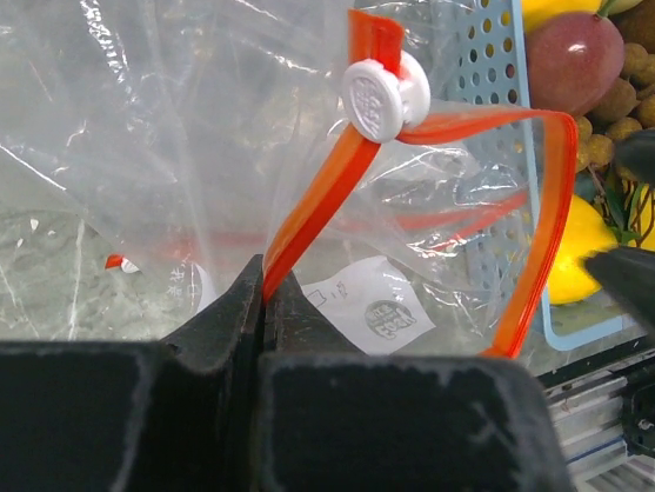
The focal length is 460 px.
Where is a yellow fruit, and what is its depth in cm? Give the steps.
Pixel: (588, 235)
Edge pixels: (570, 303), (597, 212)
Apparent size = sqrt((597 - 570)^2 + (303 - 212)^2) = 95 px
True size: about 6.3 cm
Distance from the camera = focal length * true size / apparent size = 460 * 6.3 / 95 = 30.5 cm
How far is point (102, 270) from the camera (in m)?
0.28
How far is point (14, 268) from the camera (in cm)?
26.3
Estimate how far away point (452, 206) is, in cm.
32.6
